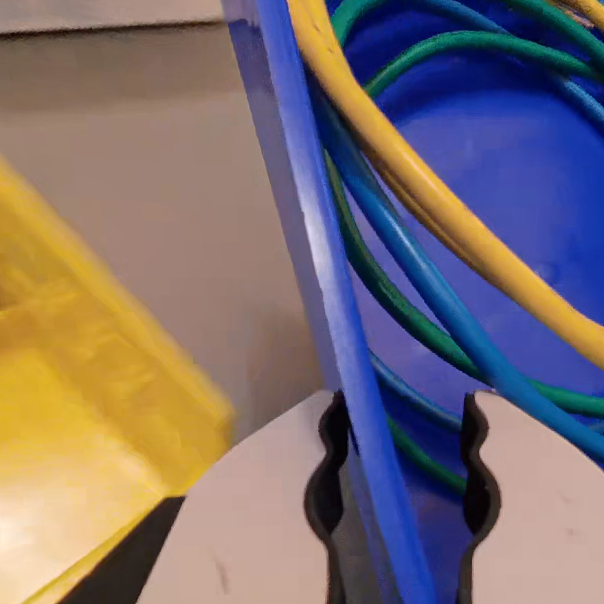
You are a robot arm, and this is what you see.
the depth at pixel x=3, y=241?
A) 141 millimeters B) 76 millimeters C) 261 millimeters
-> C) 261 millimeters
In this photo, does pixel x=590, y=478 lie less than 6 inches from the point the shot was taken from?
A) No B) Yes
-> B) Yes
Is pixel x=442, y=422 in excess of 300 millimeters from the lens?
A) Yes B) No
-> B) No
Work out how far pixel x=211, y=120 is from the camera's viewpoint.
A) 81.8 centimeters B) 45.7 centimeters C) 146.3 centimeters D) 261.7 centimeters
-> B) 45.7 centimeters
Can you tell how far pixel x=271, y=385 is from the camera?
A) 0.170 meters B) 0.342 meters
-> B) 0.342 meters
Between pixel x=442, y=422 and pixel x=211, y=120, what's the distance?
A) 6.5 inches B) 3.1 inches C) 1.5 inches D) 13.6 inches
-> D) 13.6 inches
